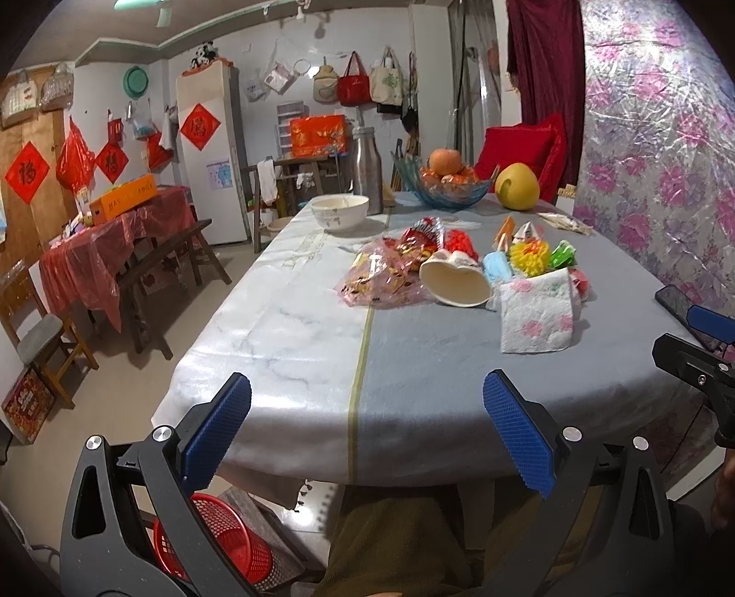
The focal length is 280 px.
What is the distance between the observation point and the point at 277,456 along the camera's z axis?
20.8 cm

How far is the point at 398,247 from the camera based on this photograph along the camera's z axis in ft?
1.234

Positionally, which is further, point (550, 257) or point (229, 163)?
point (229, 163)

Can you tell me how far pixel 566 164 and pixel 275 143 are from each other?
7.406 ft

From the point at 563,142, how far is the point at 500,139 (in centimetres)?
39.8

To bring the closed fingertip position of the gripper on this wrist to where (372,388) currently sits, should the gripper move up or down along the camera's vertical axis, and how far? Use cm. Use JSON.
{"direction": "down", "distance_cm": 4.2}

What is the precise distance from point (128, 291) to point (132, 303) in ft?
0.251

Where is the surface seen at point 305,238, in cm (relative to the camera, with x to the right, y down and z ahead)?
(-11.5, -10.3, 50.9)

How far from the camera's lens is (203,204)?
2.160 m

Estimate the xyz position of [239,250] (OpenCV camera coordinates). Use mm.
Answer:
(-1115, -380, 2278)

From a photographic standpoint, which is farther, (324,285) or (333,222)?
(333,222)

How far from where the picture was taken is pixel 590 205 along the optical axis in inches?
24.43

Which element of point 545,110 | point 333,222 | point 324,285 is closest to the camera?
point 324,285

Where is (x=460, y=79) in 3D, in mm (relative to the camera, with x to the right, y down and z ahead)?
(751, -1723, 1698)

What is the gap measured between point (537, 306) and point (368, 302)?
18.9 cm

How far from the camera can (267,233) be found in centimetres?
215.8

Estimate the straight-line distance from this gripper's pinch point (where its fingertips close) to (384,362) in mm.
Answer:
122

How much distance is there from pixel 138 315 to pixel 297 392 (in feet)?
4.908

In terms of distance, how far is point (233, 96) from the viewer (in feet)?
5.911

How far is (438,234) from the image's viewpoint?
385mm

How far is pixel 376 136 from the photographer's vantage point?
7.096ft

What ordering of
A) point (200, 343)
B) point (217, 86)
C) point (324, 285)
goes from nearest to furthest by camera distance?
point (200, 343), point (324, 285), point (217, 86)

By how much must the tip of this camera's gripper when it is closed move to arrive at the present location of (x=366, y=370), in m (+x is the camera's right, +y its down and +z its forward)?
(0.000, 0.032, 0.110)

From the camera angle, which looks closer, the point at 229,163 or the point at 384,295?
the point at 384,295

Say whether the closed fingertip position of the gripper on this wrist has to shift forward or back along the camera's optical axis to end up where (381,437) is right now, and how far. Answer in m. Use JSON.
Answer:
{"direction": "forward", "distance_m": 0.063}

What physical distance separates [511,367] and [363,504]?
199mm

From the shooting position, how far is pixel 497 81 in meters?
1.136
